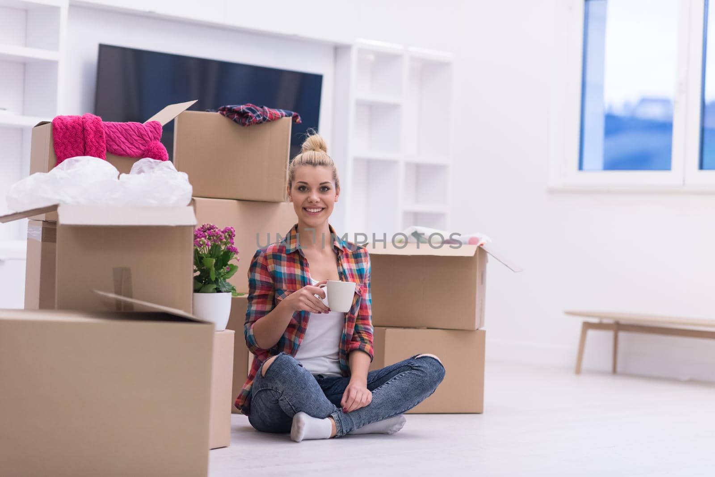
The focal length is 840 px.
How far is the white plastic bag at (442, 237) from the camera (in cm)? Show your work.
Opposite edges: (403, 231), (489, 241)
True size ≈ 29.5 cm
Apparent size = √((489 - 403)² + (241 - 231)²) = 87 px
Distance from the camera = focal length × true size / apparent size = 840 × 29.5 / 87 = 284.8 cm
